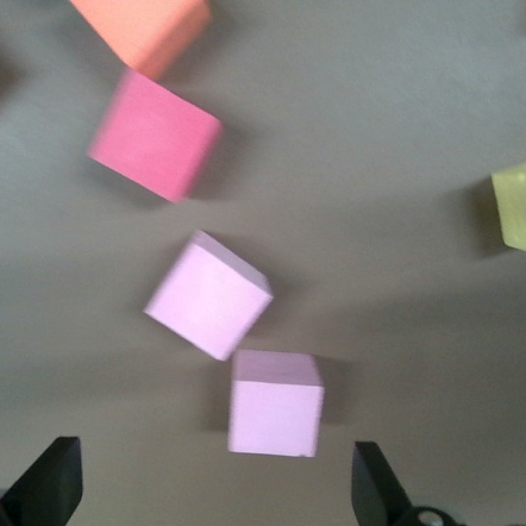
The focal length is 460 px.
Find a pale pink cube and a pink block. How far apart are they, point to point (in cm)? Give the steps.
Pale pink cube: pixel (279, 392), depth ≈ 33.2 cm
Pink block: pixel (212, 296), depth ≈ 31.3 cm
Offset in the image plane ≈ 8.3 cm
Depth offset = 33.2 − 31.3 = 1.9 cm
Total distance = √(offset in the image plane² + depth offset²) = √(8.3² + 1.9²) = 8.5 cm
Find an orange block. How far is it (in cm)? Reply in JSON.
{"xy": [149, 32], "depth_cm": 26.9}
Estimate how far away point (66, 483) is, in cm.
13.9
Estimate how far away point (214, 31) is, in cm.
32.3
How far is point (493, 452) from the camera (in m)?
0.416
